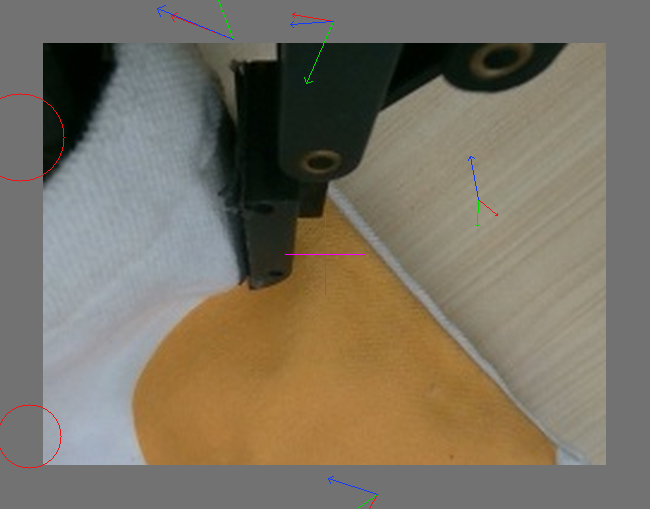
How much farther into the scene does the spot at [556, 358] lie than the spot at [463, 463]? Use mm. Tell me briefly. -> 54 mm, approximately.
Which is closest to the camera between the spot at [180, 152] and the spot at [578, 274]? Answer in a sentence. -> The spot at [180, 152] is nearer the lens.
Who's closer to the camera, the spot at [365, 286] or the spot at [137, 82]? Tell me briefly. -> The spot at [137, 82].
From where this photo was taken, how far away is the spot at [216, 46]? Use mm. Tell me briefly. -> Approximately 127 mm.
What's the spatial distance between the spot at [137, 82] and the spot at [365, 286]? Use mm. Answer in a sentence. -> It's about 96 mm.
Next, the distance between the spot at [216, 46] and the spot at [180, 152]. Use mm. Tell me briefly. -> About 60 mm, straight-line.
